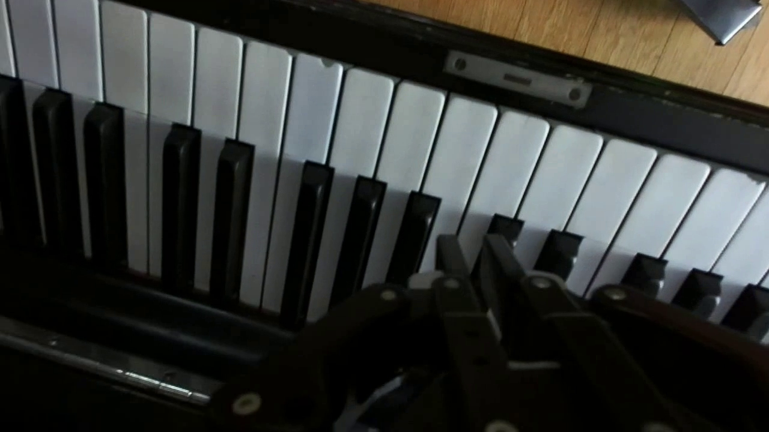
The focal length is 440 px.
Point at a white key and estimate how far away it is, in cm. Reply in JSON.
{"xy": [471, 116], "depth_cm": 19.6}
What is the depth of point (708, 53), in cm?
80.3
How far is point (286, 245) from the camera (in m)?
0.236
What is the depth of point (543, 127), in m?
0.193
